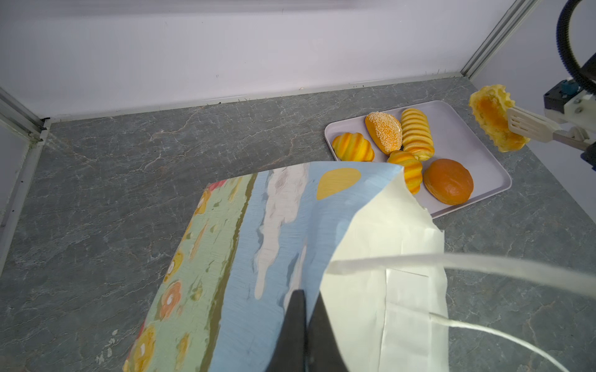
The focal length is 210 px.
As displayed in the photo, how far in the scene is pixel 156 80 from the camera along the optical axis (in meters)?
0.461

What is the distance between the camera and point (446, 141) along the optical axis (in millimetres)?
526

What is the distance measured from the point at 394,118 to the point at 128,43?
556mm

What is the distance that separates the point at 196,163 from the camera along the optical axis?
43.2 centimetres

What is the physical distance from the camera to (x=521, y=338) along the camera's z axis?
0.346 meters

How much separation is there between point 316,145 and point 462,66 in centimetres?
61.3

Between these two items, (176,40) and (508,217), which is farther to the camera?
(508,217)

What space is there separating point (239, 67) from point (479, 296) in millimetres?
649

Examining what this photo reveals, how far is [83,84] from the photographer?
1.409 feet

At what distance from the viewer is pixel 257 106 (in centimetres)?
52.0

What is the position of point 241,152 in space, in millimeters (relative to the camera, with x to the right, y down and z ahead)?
(-130, -62, 455)

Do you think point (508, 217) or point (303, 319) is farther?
point (508, 217)

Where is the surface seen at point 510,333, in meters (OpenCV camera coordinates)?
(0.347, 0.234, 0.347)

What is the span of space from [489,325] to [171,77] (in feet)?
2.492

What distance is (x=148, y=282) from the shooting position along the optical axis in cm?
32.8

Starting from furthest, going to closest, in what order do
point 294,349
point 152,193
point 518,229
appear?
point 518,229 → point 152,193 → point 294,349

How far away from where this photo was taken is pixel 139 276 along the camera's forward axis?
0.331 m

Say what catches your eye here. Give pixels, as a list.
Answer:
- paper bag [258,241]
